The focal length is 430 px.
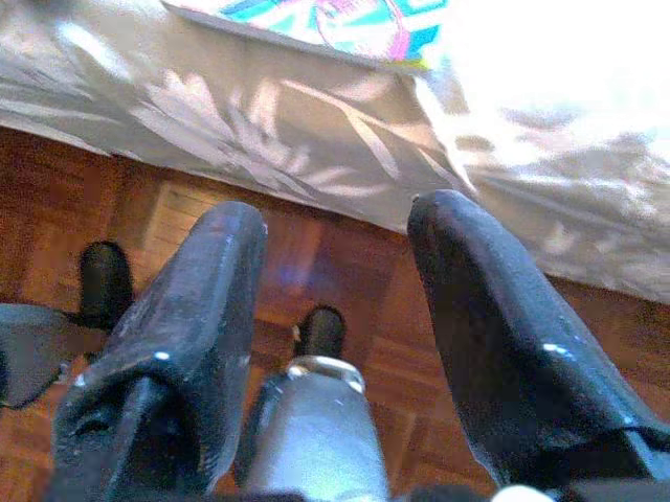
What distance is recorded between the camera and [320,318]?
2.158ft

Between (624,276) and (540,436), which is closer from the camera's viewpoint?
(540,436)

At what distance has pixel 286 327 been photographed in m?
0.695

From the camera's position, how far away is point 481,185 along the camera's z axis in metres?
0.310

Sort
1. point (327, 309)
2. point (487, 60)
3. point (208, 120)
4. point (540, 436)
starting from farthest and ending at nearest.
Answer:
point (327, 309), point (208, 120), point (487, 60), point (540, 436)

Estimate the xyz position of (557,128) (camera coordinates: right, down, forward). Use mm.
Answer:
(147, -77, 267)

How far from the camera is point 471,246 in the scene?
0.073 meters

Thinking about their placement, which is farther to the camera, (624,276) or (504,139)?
(624,276)

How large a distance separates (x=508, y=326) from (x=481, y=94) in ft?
0.774

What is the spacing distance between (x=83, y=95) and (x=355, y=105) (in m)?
0.222

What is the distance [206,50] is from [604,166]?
27.7 centimetres

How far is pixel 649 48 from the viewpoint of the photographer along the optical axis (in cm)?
24.9

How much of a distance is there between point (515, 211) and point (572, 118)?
0.093 m

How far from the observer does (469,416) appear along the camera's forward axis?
0.073 metres

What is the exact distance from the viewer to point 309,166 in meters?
0.352

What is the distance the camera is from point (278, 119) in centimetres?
29.9

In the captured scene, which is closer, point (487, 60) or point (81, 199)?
point (487, 60)

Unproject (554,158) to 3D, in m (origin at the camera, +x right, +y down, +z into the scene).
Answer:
(0.153, -0.060, 0.282)

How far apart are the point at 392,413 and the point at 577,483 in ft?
2.247

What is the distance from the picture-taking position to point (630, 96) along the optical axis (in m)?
0.255

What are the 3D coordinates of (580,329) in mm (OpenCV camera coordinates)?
(37, 12, 60)

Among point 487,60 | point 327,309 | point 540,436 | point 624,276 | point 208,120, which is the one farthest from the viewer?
point 327,309

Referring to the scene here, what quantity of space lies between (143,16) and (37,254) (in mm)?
596
